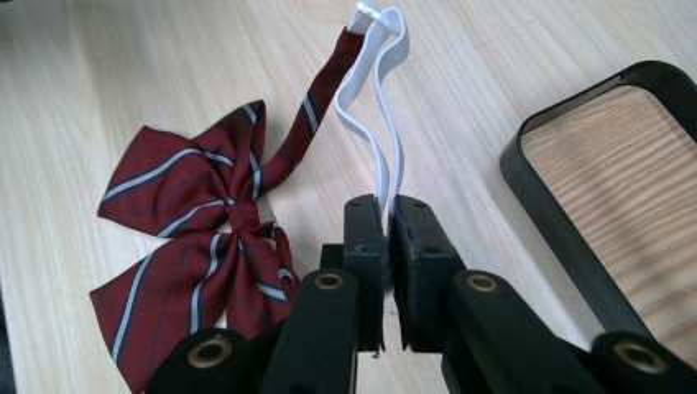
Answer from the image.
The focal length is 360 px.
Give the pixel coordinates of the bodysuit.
Not in the image.
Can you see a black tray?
Yes.
